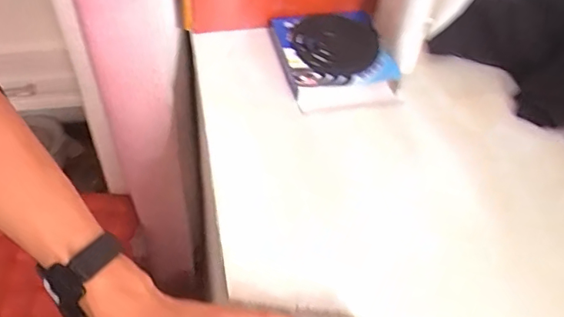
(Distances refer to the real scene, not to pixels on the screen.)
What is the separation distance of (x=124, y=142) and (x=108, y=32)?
0.746ft

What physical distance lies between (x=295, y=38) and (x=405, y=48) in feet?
0.48

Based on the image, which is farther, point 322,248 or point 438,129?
point 322,248

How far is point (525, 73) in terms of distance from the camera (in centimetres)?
71.2

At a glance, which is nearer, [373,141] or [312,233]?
[373,141]

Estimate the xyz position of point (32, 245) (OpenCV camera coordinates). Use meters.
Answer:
(-0.200, 0.070, 0.394)

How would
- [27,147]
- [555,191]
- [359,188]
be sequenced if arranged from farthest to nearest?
[359,188] → [555,191] → [27,147]

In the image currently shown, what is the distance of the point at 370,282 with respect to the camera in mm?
697

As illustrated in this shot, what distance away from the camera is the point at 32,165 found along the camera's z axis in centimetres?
39.4

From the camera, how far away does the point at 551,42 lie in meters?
0.68

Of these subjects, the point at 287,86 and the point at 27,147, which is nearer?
the point at 27,147

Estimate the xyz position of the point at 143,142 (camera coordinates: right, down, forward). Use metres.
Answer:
(-0.230, -0.026, 0.830)

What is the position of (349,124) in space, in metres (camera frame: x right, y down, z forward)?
(0.082, -0.042, 0.635)

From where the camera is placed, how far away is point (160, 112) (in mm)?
811

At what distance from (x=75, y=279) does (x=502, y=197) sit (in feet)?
1.54

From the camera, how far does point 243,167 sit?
2.237ft

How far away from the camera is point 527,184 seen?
0.59 metres

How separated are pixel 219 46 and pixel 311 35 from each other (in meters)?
0.12

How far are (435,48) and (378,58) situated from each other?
101 millimetres

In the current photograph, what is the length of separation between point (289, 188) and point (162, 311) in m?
0.30

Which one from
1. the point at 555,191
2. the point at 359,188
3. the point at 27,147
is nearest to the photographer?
the point at 27,147

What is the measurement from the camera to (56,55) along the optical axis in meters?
1.02

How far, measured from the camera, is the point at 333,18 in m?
0.71
